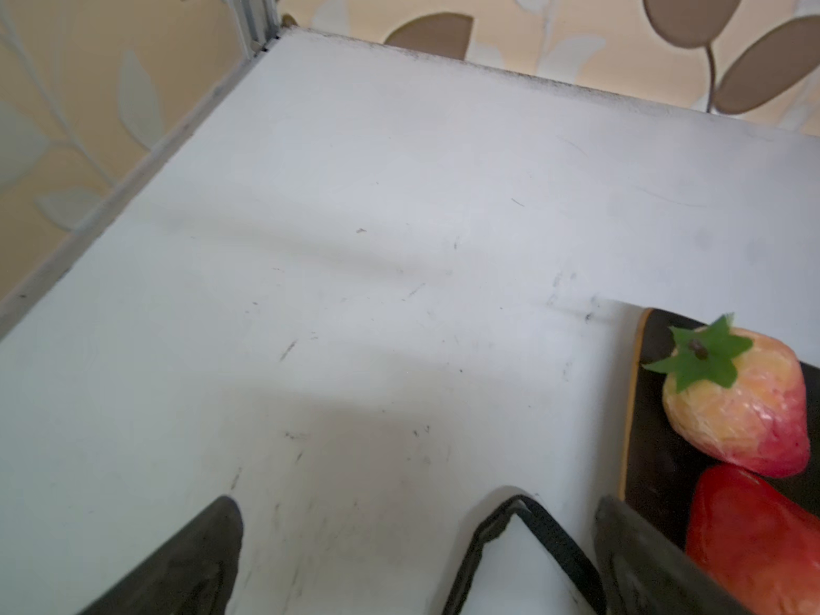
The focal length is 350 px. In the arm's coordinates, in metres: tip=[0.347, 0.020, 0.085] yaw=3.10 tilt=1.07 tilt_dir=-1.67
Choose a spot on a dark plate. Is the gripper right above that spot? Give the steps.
Dark plate: at (664, 464)
Spot straight below the gripper: (400, 542)
Gap right in the picture ≈ 0.122 m
Gap up in the picture ≈ 0.027 m
Picture right, in the arm's axes = (cos(yaw), sin(yaw)) = (cos(3.10), sin(3.10)) = (-0.999, 0.042)
Picture up, in the arm's axes = (-sin(yaw), cos(yaw)) = (-0.042, -0.999)
Move = gap right × picture right + gap up × picture up = 0.122 × (-0.999, 0.042) + 0.027 × (-0.042, -0.999) = (-0.123, -0.022) m
Target = tip + move = (0.347, 0.020) + (-0.123, -0.022) = (0.224, -0.002) m
Distance to move = √((-0.123)² + (-0.022)²) = 0.125 m
Lined up (within 0.02 m)? 0.125 ≥ 0.02, so no
